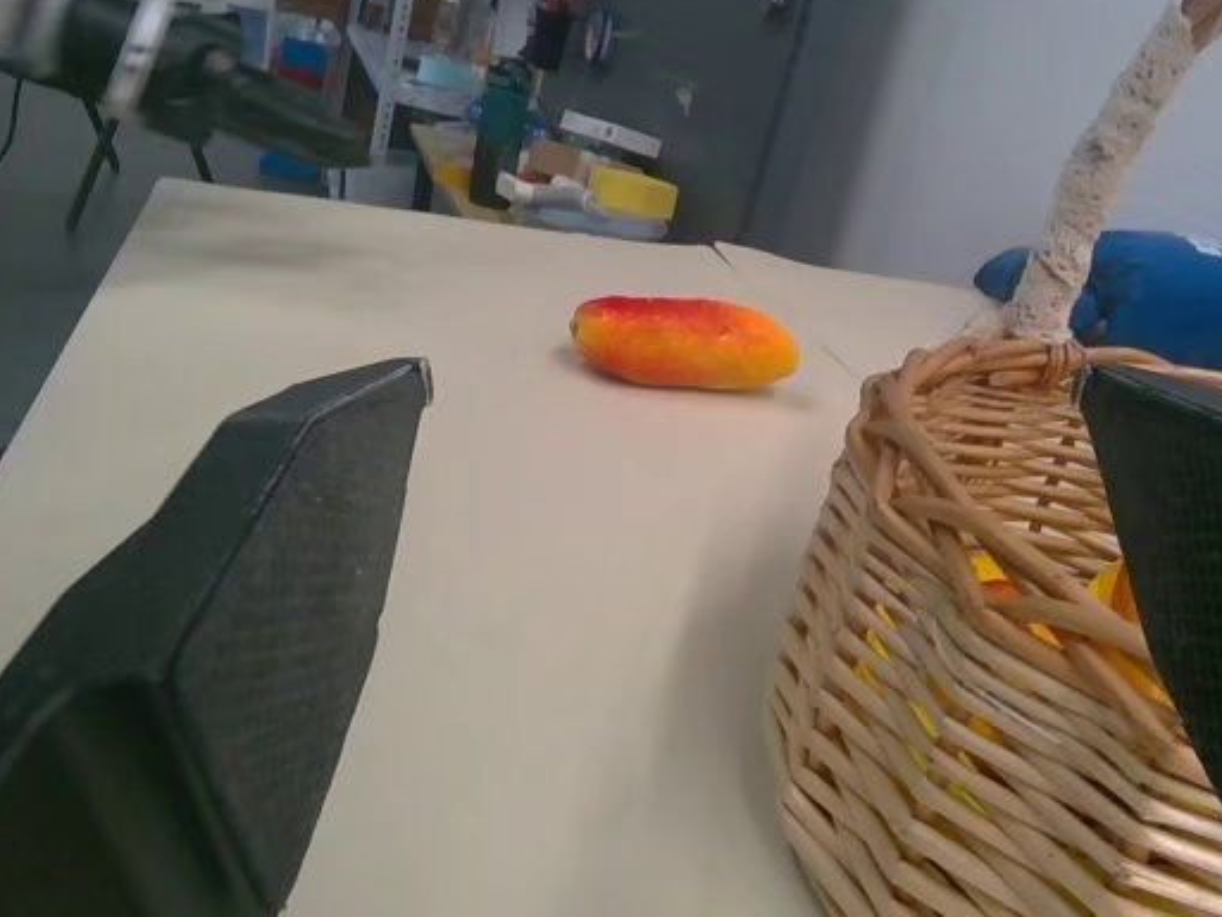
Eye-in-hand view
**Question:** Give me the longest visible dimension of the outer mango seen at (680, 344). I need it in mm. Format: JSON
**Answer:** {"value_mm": 112}

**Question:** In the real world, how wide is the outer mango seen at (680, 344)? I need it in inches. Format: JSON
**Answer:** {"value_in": 1.6}

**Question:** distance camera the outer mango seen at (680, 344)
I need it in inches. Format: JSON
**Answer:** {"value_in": 17.3}

